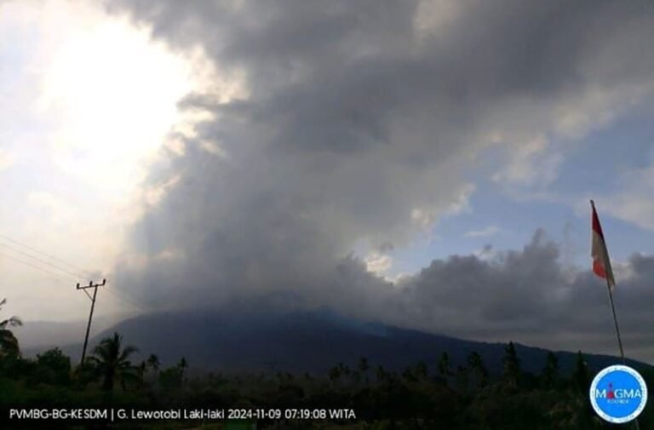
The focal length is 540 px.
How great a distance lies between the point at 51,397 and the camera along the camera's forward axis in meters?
49.1

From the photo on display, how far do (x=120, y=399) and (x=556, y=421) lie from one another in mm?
52151

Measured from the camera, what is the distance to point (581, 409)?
6347cm

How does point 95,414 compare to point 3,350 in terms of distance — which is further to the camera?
point 3,350

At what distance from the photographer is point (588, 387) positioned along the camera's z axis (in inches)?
2499

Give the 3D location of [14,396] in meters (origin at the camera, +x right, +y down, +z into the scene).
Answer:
(-26.40, 15.30, 45.88)

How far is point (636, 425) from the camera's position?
17.8 meters

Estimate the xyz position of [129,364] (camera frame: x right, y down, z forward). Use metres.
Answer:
(-20.66, 15.71, 57.00)

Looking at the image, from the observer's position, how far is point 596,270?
21.7 meters

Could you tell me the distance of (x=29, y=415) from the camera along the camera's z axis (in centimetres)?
4525

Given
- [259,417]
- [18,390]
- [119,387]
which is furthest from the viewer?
[259,417]

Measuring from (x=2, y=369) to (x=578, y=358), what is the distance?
6585 centimetres

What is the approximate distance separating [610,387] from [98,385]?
53.7 metres

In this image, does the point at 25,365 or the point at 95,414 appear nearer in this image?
the point at 95,414

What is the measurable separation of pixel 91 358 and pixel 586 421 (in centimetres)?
5370

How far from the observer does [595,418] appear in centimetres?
5984

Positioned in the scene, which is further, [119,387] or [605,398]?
[119,387]

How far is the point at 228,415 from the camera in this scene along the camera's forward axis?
232 feet

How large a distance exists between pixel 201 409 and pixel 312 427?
1535 cm

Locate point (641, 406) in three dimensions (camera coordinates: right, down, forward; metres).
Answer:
(9.45, 5.75, 16.33)

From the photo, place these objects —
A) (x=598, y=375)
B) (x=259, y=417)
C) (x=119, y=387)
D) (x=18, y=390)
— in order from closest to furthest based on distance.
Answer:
(x=598, y=375)
(x=18, y=390)
(x=119, y=387)
(x=259, y=417)

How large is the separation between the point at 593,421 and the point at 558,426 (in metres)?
7.43

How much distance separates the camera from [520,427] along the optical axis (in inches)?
2921
